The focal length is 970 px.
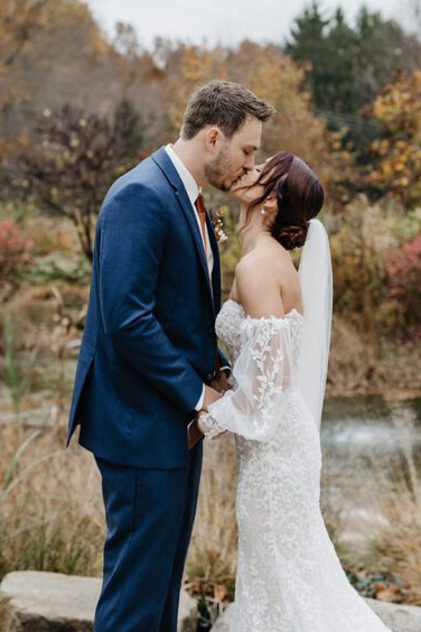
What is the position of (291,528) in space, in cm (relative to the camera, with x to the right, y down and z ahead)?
(24, 62, 285)

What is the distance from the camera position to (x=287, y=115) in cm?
1778

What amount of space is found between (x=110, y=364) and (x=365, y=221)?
9080 millimetres

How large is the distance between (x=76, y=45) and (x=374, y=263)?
643 inches

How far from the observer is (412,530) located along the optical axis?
481cm

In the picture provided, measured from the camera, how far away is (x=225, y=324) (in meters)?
2.83

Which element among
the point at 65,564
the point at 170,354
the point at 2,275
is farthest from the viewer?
the point at 2,275

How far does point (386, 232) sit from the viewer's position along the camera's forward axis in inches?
452

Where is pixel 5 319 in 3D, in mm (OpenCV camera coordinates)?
(-2418, 42, 11629)

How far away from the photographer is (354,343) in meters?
9.64

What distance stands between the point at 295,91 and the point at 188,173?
2030cm

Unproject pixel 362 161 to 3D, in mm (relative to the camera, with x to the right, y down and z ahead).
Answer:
(3337, -3390, 21102)

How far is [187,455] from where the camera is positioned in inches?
108

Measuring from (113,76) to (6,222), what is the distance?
12341 millimetres

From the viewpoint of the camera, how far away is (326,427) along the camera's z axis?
26.4 feet

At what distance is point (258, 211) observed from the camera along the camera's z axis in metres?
2.81

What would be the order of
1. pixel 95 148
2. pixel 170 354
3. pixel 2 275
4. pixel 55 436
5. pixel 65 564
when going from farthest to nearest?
pixel 2 275 > pixel 95 148 > pixel 55 436 > pixel 65 564 > pixel 170 354

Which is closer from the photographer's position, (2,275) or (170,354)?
(170,354)

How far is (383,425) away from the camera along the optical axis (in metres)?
8.08

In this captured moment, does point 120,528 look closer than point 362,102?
Yes

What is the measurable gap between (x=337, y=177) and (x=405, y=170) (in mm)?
1059

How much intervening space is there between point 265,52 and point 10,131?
22.2 ft

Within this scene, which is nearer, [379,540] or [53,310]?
[379,540]
